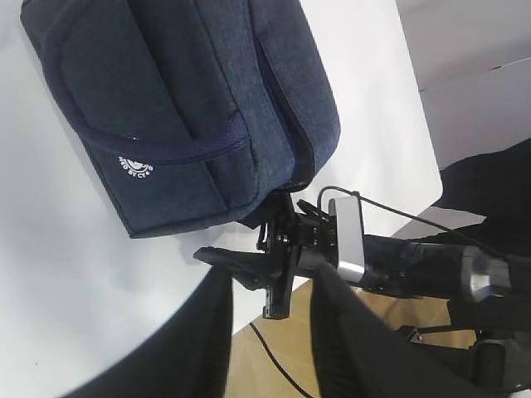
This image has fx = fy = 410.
How do I reposition the tool tip sideways and up or down so it's aimed at the bag at column 197, row 104?
A: left 53 mm, then down 21 mm B: right 53 mm, then down 21 mm C: right 53 mm, then up 21 mm D: left 53 mm, then up 21 mm

D

Distance the end effector must still advance to draw level with the bag at column 197, row 104?
A: 200 mm B: 93 mm

A

gripper to the small round white logo at column 137, row 169: go left or go right?
A: left B: right

A

How much further along its pointing direction must the tool tip go to reach the level of the small round white logo at column 137, row 169?
A: 125 mm B: 63 mm C: 248 mm D: 32 mm

C

